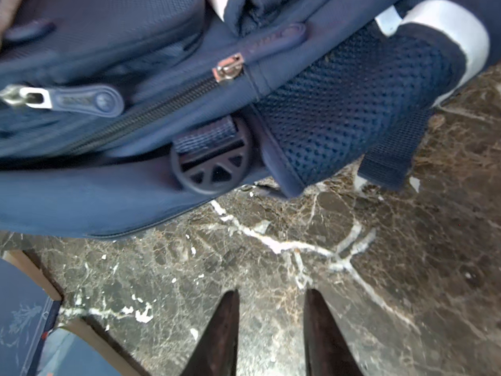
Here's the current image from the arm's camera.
**Question:** Which direction, right or left, do you sweep the book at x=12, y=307 to get it farther from the gripper, as the camera sees it?
**Answer:** Left.

**Question:** To move the book away from the middle of the image, do I slide it left or right?
**Answer:** Left.

**Question:** To push the bag at x=96, y=101 out of the shot without it ever being centred, should the camera turn left or right?
**Answer:** Right.

